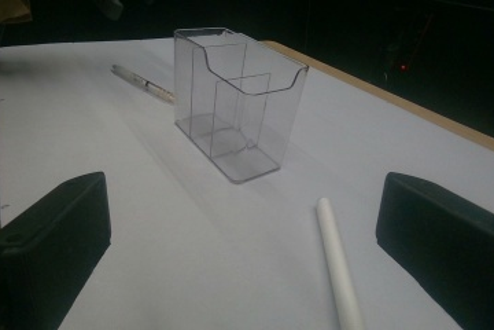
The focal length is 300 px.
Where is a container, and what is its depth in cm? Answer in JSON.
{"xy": [257, 109], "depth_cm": 23.1}
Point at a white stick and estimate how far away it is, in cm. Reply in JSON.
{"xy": [345, 297], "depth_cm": 18.1}
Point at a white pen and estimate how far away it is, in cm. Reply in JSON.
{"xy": [129, 76], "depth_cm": 42.9}
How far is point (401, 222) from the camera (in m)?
0.081
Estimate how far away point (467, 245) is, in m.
0.064
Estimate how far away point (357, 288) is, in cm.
19.7
